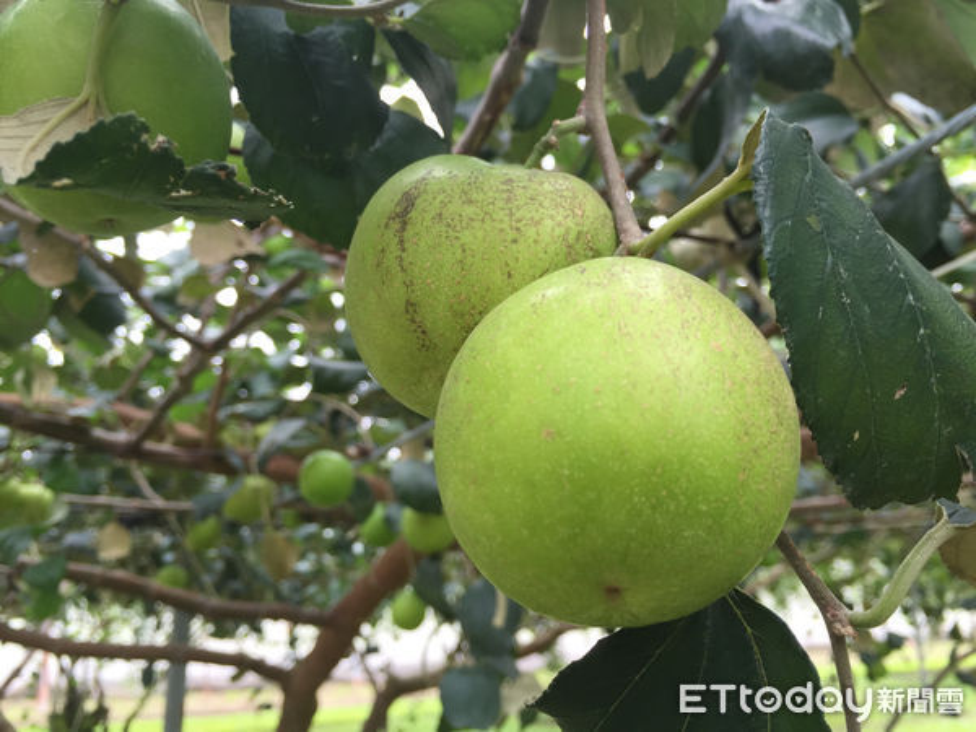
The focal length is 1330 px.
hey which is further back, the small unripe green fruit located at (617,446) or the green jujube fruit located at (456,259)
Answer in a sentence.
Of the small unripe green fruit located at (617,446) and the green jujube fruit located at (456,259), the more remote from the camera is the green jujube fruit.
hey which is further back, point (661,500) or point (441,348)
Answer in a sentence.
Of point (661,500) and point (441,348), the more remote from the camera is point (441,348).
quick q: the fruit stem located at (706,197) under 0.12 m from the cam? (Y/N)
N
Need depth of point (965,387) from the camera. [m] Tell me briefly.
Point (965,387) is at a depth of 0.217 m.
Where along the depth axis is point (843,210), counting from the camera? [m] Tell me briefly.
In camera coordinates, point (843,210) has a depth of 0.216 m.
